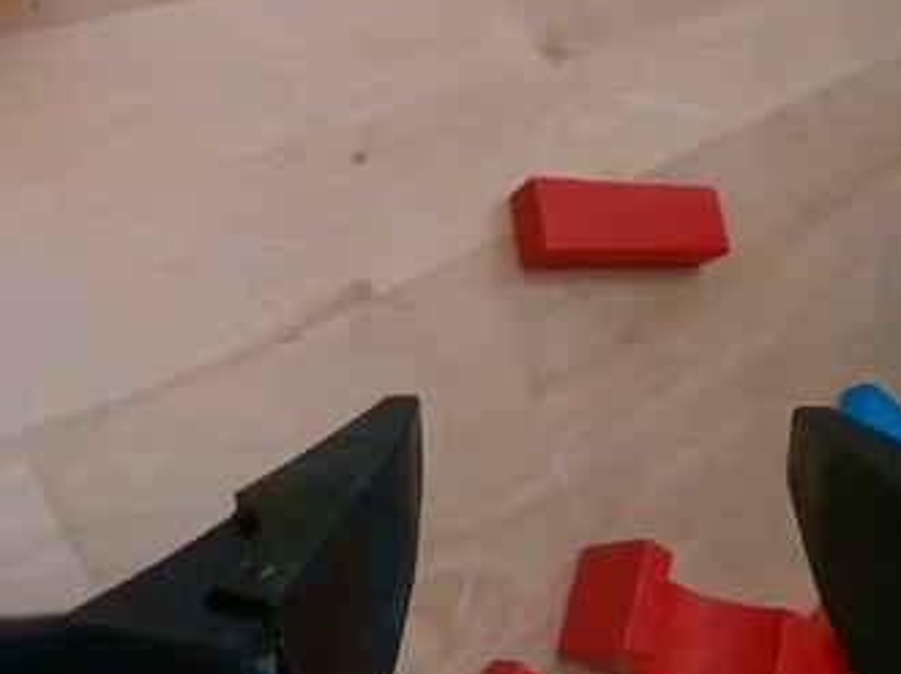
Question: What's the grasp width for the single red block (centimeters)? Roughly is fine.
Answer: 3 cm

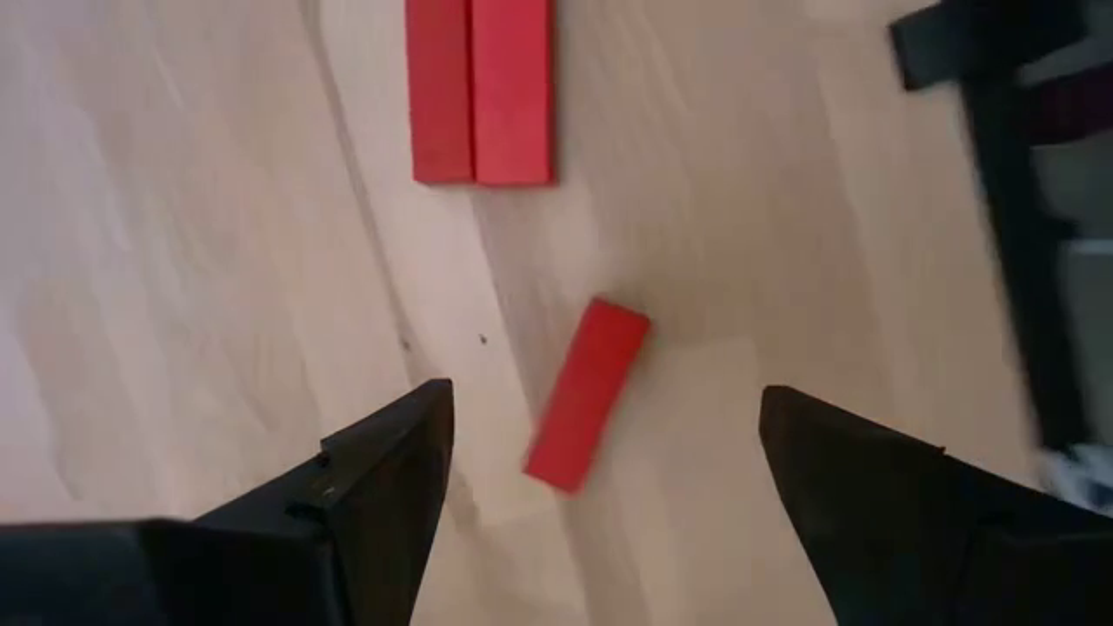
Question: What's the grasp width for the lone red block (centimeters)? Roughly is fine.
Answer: 3 cm

